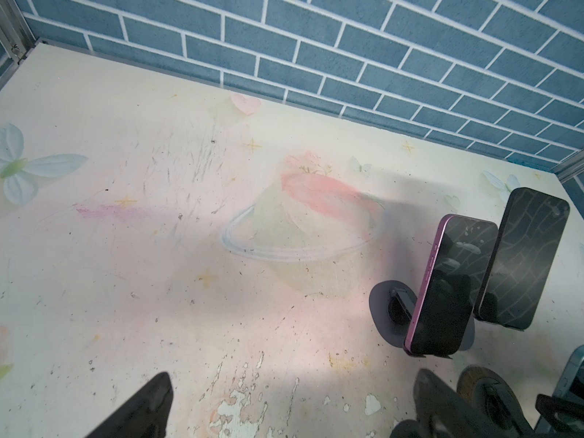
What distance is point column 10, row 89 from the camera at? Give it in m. Approximately 0.348 m.
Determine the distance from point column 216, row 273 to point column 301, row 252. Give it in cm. The distance is about 11.4 cm.
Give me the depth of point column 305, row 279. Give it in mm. About 318 mm.
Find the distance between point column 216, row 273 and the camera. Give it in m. The depth is 0.293 m.
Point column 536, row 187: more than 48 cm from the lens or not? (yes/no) Yes
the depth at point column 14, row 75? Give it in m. Around 0.362 m.
